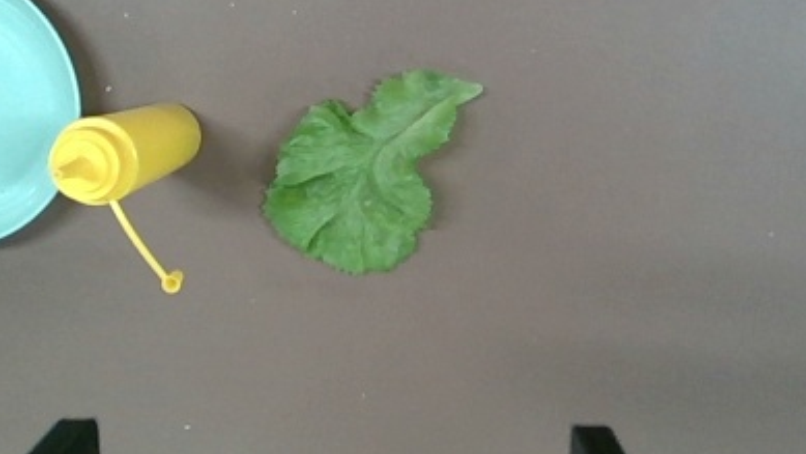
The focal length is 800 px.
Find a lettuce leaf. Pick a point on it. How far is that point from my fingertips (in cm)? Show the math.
Where the fingertips would meet: at (342, 442), depth ≈ 16.4 cm
Lettuce leaf: at (359, 175), depth ≈ 55.4 cm
Ahead = object depth - fingertip depth = 55.4 - 16.4 = 39.0 cm
Right of the fingertips ≈ -1.4 cm
Down from the fingertips ≈ -4.3 cm
Distance = √(ahead² + right² + down²) = √(39.0² + (-1.4)² + (-4.3)²) = 39.3 cm
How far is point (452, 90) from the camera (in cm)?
55.2
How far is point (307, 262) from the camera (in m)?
0.576
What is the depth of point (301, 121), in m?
0.558
